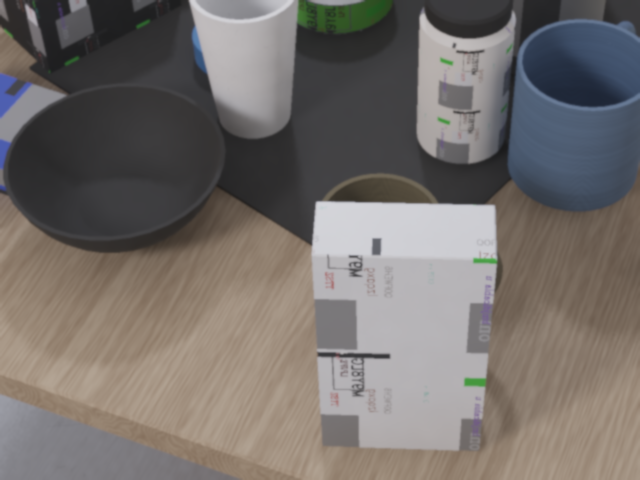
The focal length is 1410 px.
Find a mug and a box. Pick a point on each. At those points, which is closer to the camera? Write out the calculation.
Mug: pixel (571, 137), depth ≈ 87.8 cm
Box: pixel (403, 322), depth ≈ 72.2 cm
Depths: 72.2 < 87.8
Closer: box
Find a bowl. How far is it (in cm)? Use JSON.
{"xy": [115, 166], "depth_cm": 96.0}
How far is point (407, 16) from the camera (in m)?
1.065
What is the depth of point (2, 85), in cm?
98.9
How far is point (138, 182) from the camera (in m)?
0.951
